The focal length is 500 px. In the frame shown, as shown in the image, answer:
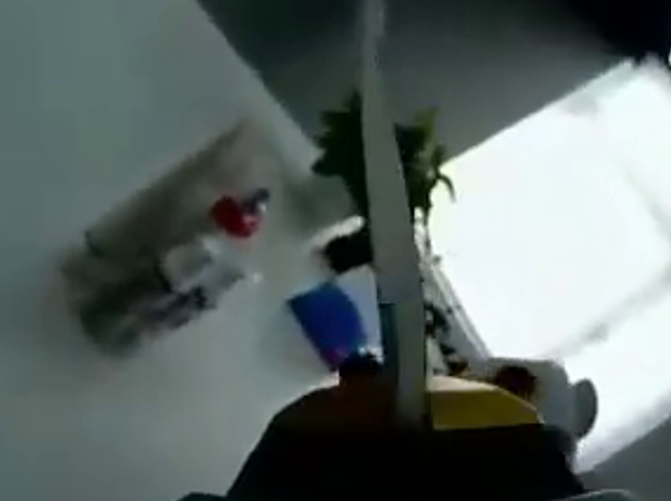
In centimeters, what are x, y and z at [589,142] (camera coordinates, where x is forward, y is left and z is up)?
(232.6, -132.9, 53.5)

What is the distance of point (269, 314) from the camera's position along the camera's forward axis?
665 millimetres

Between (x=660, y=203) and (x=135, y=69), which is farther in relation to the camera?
(x=660, y=203)

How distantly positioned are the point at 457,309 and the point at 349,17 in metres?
1.872

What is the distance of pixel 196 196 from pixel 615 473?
239.5 cm

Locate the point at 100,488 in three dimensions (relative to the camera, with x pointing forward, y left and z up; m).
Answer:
(0.259, 0.146, -0.151)

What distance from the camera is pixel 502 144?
2475 millimetres

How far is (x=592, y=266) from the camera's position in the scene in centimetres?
220.3

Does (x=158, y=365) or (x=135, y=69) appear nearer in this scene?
(x=158, y=365)

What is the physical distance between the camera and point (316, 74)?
112.68 inches

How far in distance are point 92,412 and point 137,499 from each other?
63 millimetres

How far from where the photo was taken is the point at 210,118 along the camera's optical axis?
83.1 centimetres

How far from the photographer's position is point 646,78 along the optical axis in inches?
89.59

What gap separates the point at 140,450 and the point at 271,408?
22.7 centimetres

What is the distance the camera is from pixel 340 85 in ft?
9.203

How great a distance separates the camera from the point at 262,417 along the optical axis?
0.498 meters

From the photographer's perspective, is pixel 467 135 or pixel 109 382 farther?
pixel 467 135
